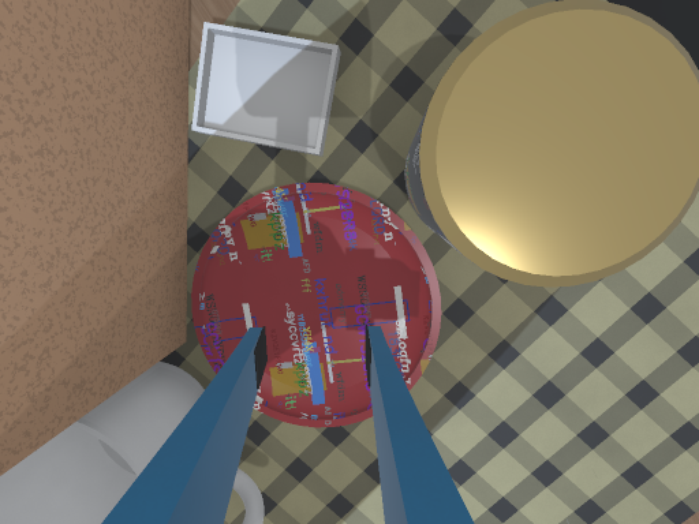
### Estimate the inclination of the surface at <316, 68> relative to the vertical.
90 deg

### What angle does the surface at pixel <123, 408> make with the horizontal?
89 deg

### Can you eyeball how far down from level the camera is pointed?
79 deg

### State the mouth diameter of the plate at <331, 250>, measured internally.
0.130 metres

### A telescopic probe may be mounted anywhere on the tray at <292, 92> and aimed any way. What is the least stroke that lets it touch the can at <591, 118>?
0.044 metres

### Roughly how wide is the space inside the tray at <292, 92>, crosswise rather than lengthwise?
0.048 metres

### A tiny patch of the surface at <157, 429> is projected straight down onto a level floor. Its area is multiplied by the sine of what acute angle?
2 deg

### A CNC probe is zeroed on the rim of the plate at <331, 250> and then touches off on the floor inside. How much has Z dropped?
0.008 metres

